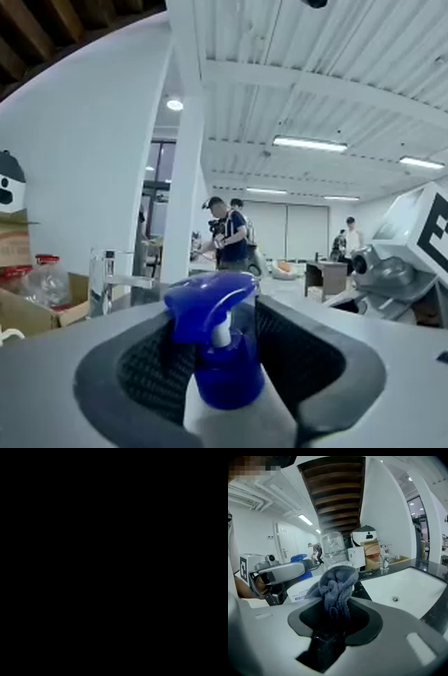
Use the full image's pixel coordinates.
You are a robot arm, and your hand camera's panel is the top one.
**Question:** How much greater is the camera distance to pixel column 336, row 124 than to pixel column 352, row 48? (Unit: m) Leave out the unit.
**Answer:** 1.37

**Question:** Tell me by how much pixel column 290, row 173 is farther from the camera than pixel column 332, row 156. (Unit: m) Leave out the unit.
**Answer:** 0.71

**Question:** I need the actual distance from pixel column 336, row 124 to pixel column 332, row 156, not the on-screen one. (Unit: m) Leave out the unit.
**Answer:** 0.98

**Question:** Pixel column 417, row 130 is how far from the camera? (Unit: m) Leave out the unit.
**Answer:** 2.51

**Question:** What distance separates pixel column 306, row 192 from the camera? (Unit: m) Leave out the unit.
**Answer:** 4.39

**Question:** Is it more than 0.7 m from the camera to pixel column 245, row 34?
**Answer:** Yes

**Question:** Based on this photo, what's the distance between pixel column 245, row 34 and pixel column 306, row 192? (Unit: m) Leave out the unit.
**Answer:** 3.46

